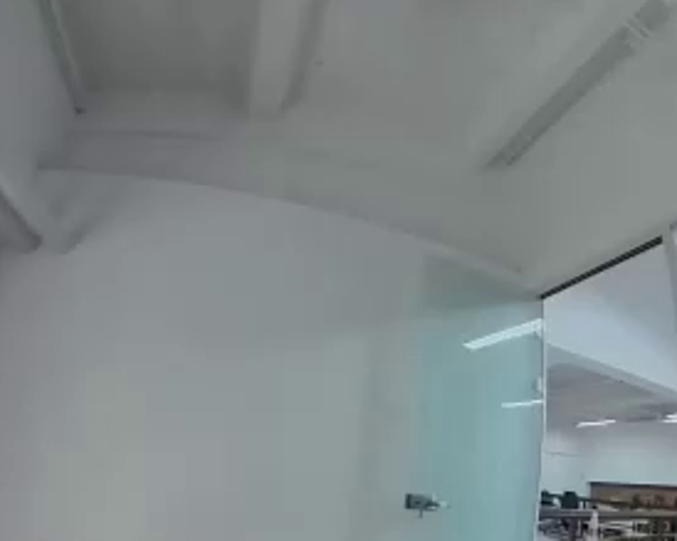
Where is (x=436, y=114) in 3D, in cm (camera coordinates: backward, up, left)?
(-278.7, 114.1, -68.5)

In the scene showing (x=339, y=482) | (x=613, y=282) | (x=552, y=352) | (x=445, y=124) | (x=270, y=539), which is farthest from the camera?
(x=445, y=124)

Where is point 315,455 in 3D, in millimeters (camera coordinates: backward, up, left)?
(-1620, -871, 110)

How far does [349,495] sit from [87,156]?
8.070 feet

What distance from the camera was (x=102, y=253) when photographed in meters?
1.78

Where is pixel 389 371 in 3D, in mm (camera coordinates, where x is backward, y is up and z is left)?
(-1884, -511, -267)

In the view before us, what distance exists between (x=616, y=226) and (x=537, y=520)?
5.644 feet

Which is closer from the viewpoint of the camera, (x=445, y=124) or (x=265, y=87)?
(x=265, y=87)

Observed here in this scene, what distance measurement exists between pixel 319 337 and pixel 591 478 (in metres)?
3.72

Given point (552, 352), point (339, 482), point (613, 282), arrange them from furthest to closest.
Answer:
point (552, 352) > point (613, 282) > point (339, 482)

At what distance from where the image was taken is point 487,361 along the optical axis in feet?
6.77

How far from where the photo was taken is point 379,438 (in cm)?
170.0

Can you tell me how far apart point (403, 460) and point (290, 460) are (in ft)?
1.91

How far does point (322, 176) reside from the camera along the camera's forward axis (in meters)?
2.46

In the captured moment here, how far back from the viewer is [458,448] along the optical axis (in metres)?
1.78

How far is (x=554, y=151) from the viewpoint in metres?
2.57

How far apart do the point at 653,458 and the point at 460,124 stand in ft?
12.82

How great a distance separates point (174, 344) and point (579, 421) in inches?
162.10

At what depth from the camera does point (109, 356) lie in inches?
61.54

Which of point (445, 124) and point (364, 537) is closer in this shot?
point (364, 537)

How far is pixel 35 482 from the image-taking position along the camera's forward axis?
1.20 metres

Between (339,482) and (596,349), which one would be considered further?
(596,349)

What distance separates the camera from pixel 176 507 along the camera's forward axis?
133.8 cm
